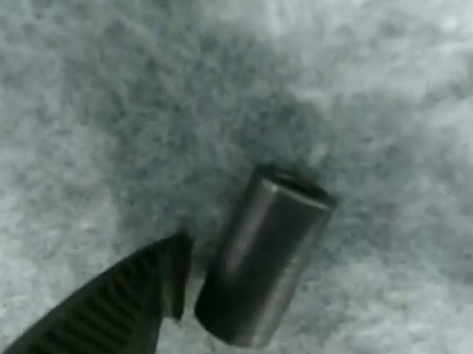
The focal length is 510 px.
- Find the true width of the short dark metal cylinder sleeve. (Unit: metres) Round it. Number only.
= 0.02
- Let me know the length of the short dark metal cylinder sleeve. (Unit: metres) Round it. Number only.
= 0.04
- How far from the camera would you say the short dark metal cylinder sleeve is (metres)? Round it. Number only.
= 0.10
